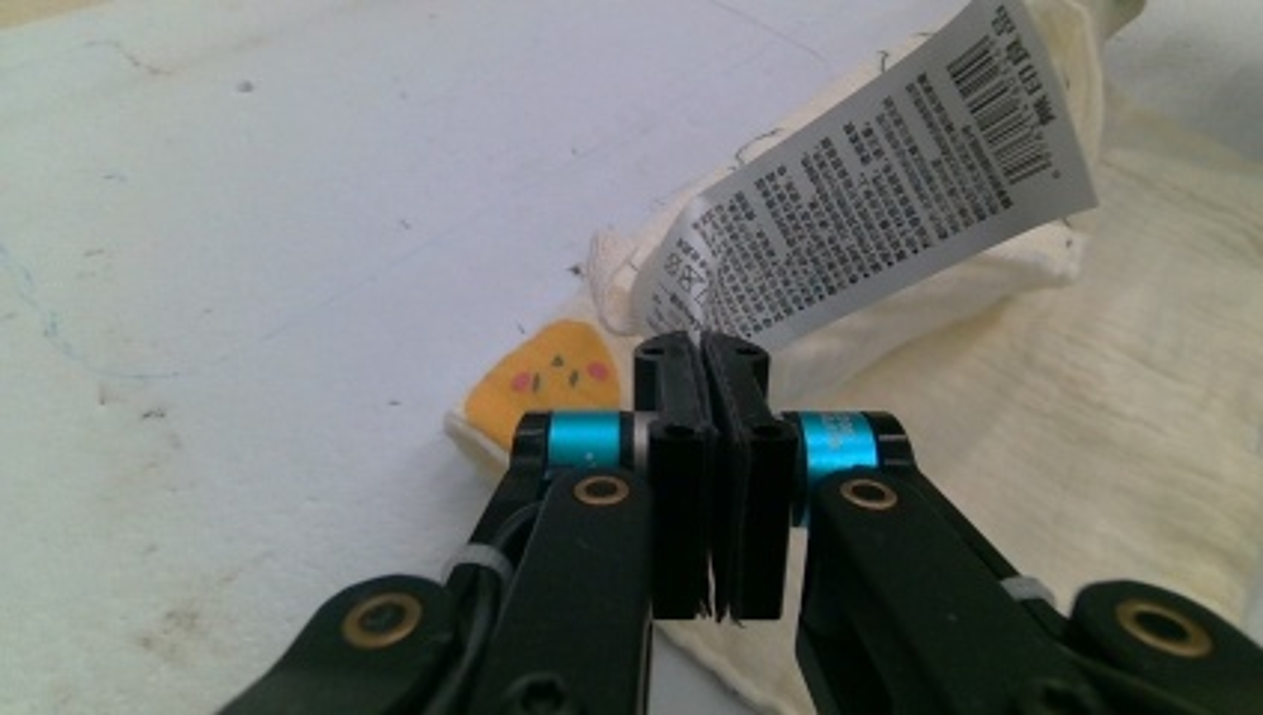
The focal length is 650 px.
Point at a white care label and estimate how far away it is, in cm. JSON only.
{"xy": [936, 165], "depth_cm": 9.8}
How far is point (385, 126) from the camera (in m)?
0.229
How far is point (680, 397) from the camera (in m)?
0.089
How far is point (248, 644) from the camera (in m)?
0.126
